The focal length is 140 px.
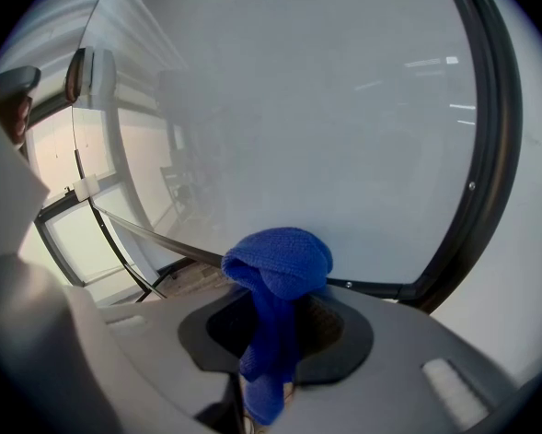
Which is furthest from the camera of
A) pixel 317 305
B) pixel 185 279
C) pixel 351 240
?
pixel 185 279

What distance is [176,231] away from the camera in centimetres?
17.0

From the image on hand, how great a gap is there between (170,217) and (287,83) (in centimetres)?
18.7

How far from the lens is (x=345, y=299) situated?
0.223 ft

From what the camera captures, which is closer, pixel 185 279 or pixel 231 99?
pixel 231 99

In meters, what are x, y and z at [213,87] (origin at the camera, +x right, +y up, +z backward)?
(-0.042, 0.091, -0.072)

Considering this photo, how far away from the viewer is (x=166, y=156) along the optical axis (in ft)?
0.375

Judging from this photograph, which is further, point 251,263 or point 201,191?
point 201,191

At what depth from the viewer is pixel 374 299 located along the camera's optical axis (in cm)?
6.2

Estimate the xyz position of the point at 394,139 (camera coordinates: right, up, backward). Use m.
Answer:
(0.072, 0.045, -0.057)

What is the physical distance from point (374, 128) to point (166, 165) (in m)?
0.179

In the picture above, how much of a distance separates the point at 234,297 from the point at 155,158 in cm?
15.9

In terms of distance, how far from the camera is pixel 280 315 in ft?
0.282

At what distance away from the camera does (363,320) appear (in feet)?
0.161

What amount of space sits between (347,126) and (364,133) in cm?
1.1

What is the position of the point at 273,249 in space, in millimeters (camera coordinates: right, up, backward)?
(2, -20, -86)

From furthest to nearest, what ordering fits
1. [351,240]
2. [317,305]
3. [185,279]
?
[185,279] > [351,240] > [317,305]

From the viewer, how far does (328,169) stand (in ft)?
0.260

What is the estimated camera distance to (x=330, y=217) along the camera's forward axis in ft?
0.309

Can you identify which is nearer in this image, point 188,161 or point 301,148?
point 301,148

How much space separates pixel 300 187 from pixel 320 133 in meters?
0.037

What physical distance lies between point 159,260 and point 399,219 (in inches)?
58.36

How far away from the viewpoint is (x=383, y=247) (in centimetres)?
9.0
